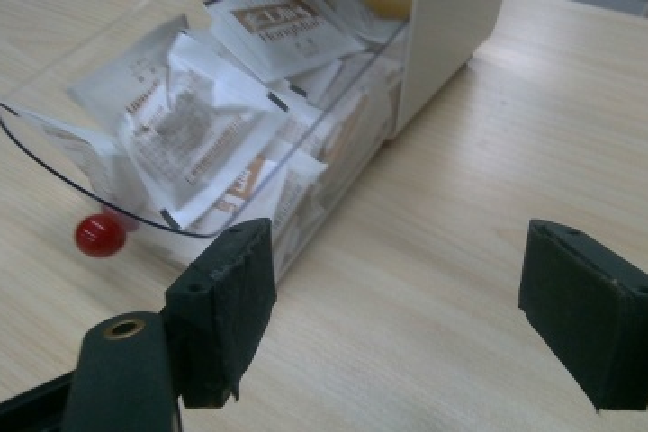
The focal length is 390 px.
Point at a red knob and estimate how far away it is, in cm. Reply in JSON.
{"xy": [99, 234], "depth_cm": 15.2}
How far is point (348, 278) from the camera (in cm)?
18.3
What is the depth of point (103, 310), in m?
0.167
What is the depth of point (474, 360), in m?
0.161
